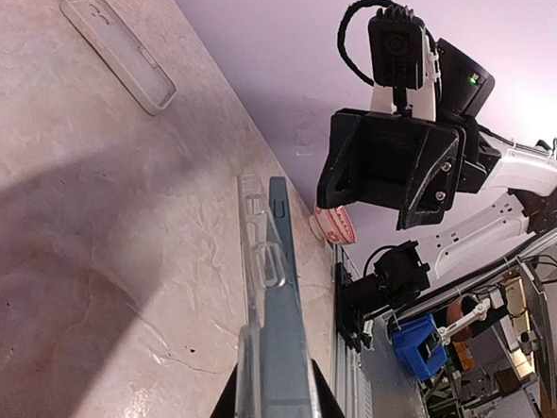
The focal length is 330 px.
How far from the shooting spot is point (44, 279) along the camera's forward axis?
12.8 cm

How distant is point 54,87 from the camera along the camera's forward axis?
18.3 cm

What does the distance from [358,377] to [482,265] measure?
1.670ft

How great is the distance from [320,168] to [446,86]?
44.8 centimetres

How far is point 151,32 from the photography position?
37.7 cm

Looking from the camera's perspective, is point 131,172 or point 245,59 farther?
point 245,59

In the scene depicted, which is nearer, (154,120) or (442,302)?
(154,120)

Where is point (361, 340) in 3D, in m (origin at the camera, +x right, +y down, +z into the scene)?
(0.136, 0.215, 0.509)

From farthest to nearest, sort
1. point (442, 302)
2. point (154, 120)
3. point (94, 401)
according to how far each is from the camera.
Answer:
point (442, 302)
point (154, 120)
point (94, 401)

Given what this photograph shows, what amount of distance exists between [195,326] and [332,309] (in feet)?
1.06

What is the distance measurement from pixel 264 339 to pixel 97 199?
168mm

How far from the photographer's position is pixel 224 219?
32.4 cm

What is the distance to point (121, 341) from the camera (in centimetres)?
15.2

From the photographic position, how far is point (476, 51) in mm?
562

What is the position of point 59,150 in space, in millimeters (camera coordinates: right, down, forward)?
(-133, -35, 170)

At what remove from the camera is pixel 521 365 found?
8.956 feet

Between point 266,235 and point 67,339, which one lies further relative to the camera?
point 67,339

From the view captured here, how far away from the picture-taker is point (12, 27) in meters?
0.16

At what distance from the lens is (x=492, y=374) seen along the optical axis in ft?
9.53

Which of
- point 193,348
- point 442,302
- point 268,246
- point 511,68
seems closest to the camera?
point 268,246

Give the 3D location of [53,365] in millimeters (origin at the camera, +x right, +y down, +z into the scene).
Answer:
(-97, 68, 110)

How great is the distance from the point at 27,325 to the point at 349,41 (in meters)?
0.67

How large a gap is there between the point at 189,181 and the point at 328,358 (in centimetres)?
26.8
